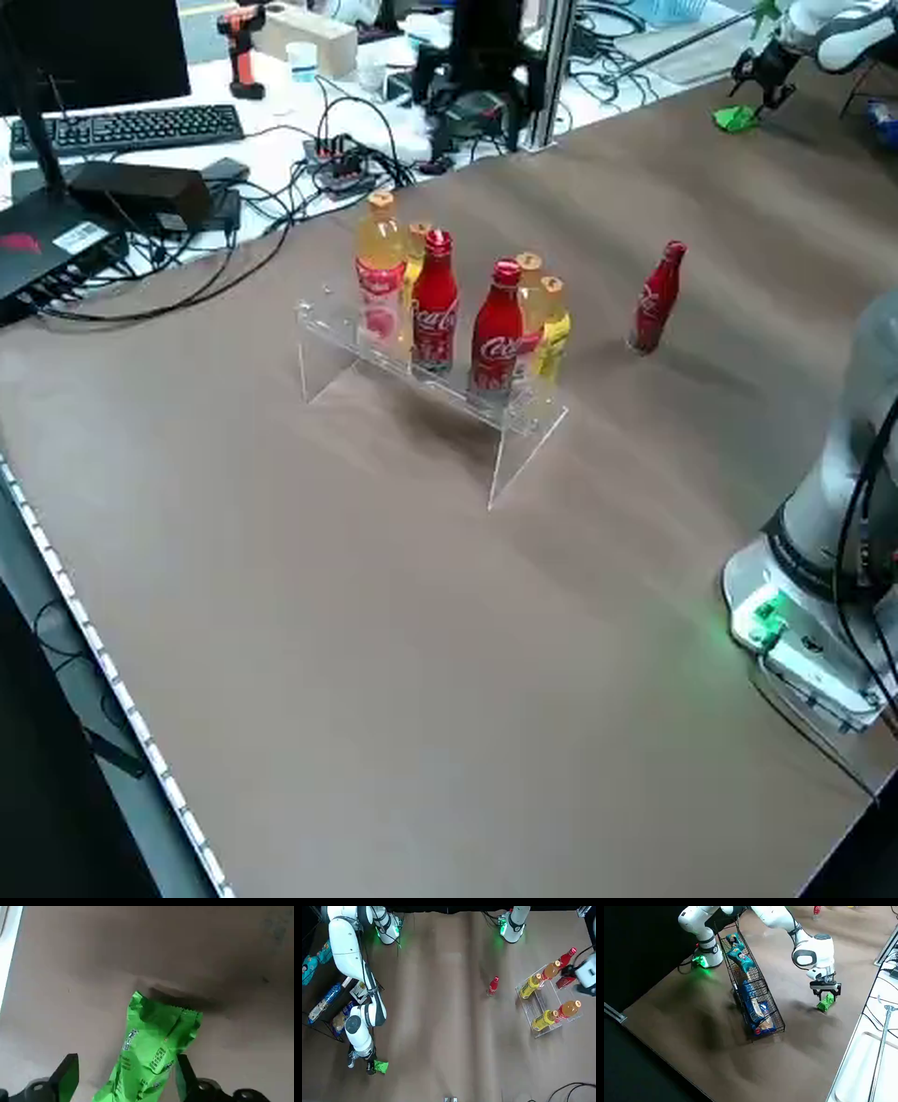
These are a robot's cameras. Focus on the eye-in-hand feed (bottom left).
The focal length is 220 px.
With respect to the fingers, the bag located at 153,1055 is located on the right.
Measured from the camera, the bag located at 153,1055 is 16 cm away.
